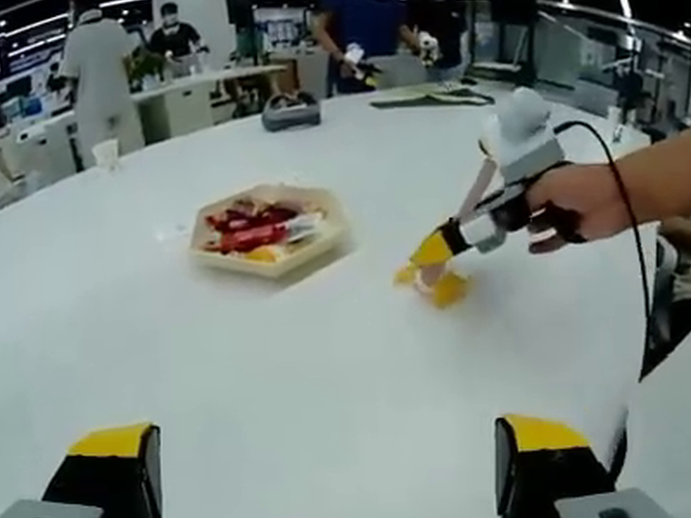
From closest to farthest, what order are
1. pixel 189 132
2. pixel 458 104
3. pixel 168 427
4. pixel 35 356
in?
pixel 168 427, pixel 35 356, pixel 458 104, pixel 189 132

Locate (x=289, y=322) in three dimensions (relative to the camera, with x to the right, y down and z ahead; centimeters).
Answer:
(-5.5, 6.2, 35.4)

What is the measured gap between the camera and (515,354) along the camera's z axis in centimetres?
30.9

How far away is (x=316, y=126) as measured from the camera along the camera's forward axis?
0.968 meters

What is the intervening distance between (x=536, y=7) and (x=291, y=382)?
212.9 centimetres

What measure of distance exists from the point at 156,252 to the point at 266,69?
333.4 cm

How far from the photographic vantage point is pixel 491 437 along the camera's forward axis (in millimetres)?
242

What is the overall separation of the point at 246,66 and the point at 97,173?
333.3 centimetres

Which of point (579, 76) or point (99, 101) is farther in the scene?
point (579, 76)

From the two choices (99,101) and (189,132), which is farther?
(189,132)

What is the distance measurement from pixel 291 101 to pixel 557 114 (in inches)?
44.16

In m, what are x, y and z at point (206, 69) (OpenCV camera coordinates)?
(-1.464, -2.036, 3.349)

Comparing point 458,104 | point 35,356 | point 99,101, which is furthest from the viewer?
point 99,101

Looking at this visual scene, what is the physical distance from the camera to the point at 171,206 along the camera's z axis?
1.909 ft

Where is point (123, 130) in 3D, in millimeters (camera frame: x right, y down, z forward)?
(-1413, -830, 1933)

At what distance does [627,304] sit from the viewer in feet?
1.153

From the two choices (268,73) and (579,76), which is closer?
(268,73)

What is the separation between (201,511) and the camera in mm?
193

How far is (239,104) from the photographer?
3700mm

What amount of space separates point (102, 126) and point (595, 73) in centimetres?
607.3

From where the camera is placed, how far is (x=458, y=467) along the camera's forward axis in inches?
8.85

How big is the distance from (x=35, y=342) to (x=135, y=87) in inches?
119.03

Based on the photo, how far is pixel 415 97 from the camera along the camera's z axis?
1348 mm
